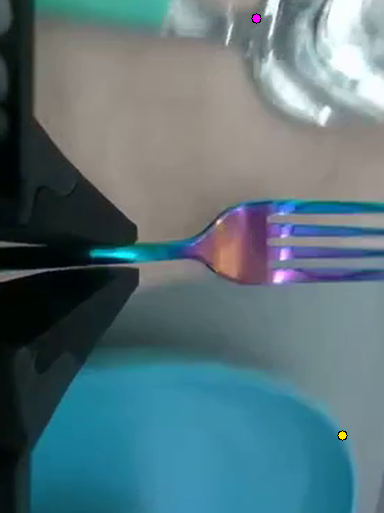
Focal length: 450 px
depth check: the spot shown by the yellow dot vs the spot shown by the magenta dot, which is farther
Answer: the spot shown by the yellow dot
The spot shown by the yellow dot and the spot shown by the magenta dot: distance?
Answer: 16.2 cm
